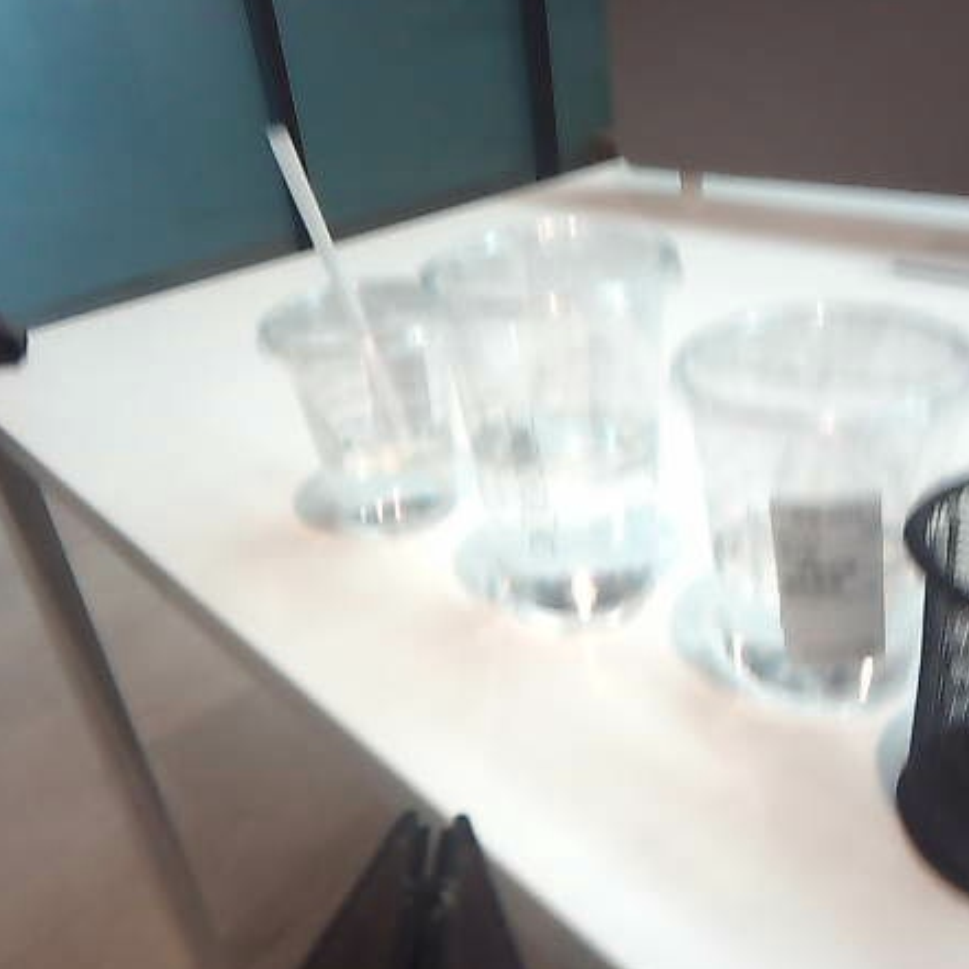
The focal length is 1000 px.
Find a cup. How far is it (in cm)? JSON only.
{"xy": [550, 299], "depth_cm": 32.8}
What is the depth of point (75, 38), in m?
2.643
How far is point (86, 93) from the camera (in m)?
2.698
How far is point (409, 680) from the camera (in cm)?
38.5
